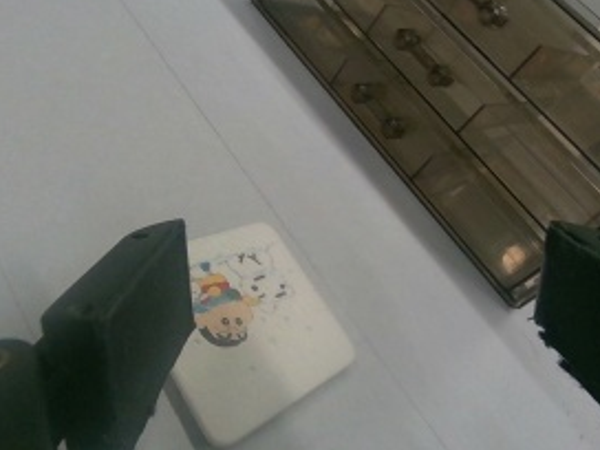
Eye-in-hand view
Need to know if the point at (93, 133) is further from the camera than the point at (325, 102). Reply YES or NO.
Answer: NO.
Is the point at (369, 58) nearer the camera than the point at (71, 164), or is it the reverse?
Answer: The point at (71, 164).
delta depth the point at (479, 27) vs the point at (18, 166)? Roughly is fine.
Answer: 6cm.
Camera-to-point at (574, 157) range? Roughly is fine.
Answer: 19cm.
